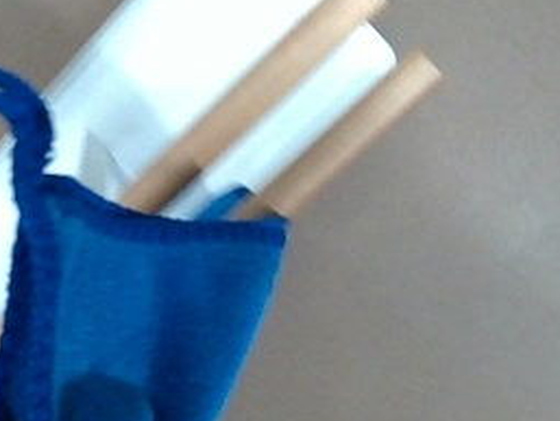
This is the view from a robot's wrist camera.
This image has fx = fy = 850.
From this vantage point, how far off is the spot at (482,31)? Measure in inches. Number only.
16.2
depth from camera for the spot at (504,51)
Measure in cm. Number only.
41.7
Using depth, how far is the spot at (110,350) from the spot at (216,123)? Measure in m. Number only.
0.124
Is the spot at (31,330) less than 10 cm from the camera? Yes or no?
No.
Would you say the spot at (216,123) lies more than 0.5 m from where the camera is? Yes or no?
No.
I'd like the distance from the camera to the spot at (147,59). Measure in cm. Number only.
38.2
